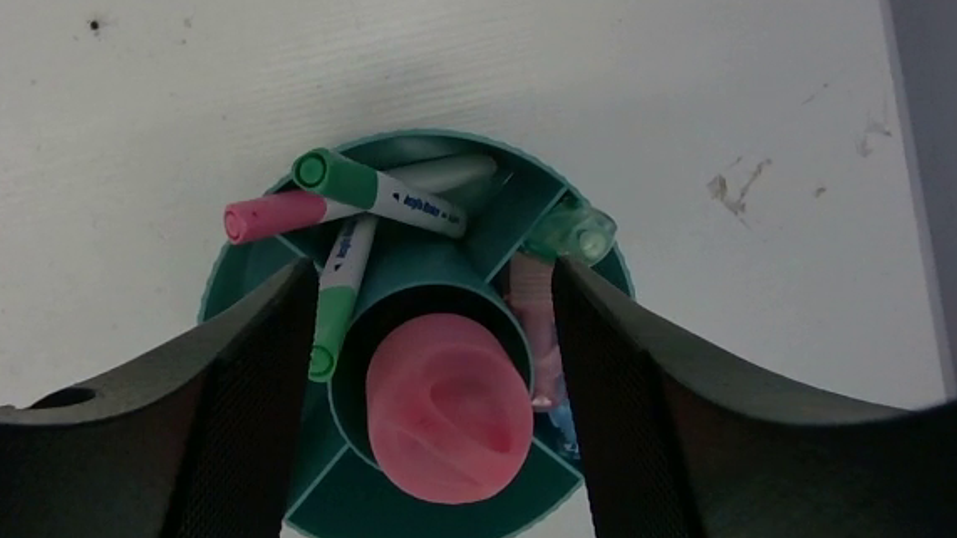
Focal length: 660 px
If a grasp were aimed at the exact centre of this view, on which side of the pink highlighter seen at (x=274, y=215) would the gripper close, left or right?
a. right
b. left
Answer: a
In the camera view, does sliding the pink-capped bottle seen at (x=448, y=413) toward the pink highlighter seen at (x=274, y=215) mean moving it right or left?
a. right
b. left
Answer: b
